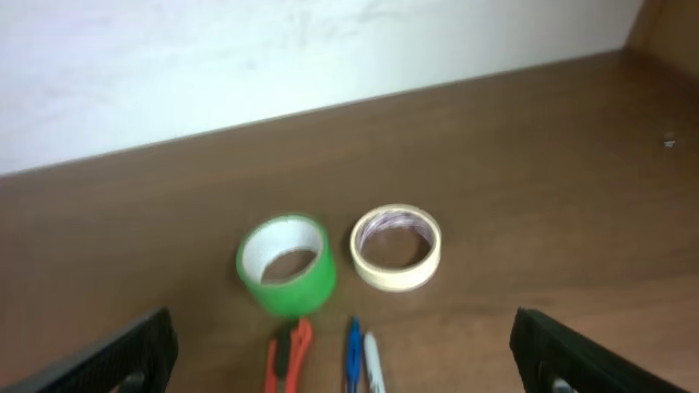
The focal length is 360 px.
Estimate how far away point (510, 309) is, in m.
0.314
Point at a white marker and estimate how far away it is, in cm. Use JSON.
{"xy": [375, 374], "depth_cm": 28.4}
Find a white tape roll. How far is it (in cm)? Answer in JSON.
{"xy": [391, 216], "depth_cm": 39.4}
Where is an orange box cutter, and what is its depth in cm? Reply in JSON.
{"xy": [287, 349], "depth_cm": 30.9}
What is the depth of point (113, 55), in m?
0.520
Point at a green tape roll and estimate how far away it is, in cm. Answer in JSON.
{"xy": [289, 298], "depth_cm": 32.0}
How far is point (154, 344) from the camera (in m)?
0.084
